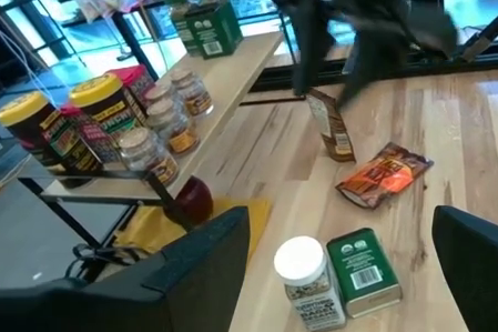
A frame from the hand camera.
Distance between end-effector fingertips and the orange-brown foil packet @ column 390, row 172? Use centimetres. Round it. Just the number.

41

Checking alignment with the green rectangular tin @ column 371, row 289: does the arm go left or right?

right

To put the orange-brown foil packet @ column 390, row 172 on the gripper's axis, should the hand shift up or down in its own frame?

down

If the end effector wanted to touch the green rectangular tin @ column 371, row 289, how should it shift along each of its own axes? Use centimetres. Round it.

6 right, 18 down, 20 forward

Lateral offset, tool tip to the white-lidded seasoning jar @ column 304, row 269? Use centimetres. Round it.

1 left

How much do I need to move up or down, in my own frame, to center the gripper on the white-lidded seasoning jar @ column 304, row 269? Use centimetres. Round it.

13 down

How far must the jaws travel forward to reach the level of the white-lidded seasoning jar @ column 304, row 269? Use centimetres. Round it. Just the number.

16

